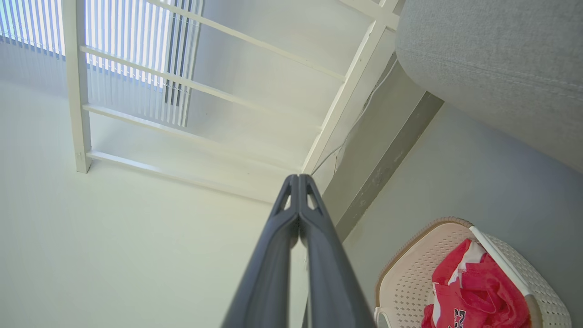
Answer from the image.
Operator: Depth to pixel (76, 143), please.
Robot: Roughly 80.6 cm from the viewpoint.
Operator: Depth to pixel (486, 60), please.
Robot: Roughly 20.8 cm from the viewpoint.
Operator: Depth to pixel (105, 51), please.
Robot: Roughly 72.4 cm from the viewpoint.
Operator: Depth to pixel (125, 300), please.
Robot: Roughly 79.9 cm from the viewpoint.
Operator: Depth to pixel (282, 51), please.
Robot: Roughly 69.4 cm from the viewpoint.
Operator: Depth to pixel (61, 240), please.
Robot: Roughly 77.7 cm from the viewpoint.
